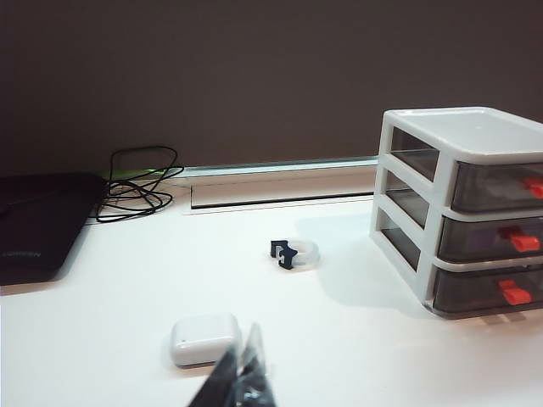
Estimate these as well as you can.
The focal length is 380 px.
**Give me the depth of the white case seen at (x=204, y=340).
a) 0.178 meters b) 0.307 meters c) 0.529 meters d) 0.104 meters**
b) 0.307 meters

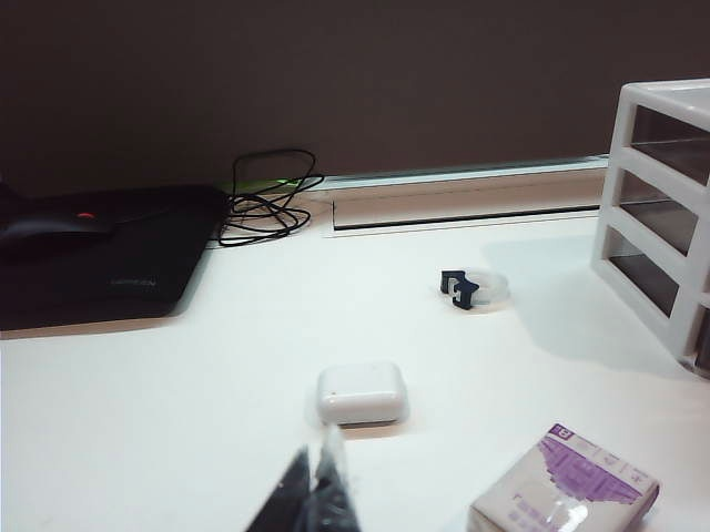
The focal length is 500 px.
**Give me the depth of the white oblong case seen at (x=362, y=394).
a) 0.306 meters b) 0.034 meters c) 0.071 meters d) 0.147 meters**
a) 0.306 meters

